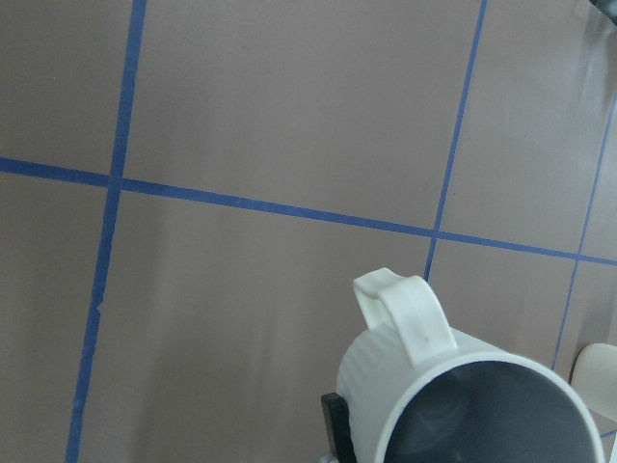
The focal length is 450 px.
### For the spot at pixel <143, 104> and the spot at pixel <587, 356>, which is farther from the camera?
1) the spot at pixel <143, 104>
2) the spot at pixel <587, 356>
2

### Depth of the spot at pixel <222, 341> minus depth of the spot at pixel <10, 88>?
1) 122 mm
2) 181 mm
1

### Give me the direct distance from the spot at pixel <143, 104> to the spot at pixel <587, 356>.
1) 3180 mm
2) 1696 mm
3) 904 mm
3

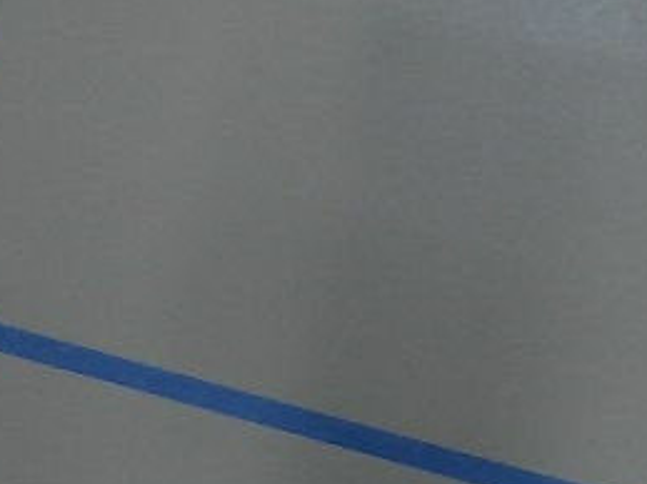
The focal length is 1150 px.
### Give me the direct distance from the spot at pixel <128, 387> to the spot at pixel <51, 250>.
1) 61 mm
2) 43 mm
1

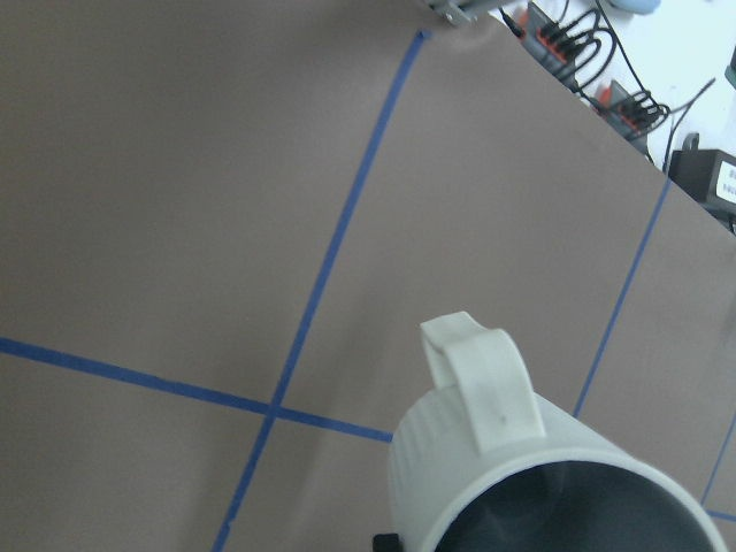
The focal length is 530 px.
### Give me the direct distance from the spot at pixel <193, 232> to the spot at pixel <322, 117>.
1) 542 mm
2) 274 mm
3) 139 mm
3

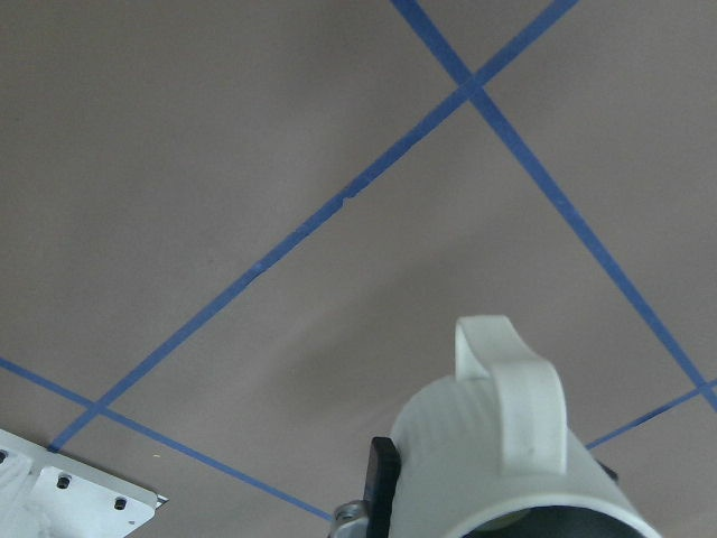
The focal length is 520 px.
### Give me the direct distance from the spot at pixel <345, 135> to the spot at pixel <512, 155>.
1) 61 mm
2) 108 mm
2

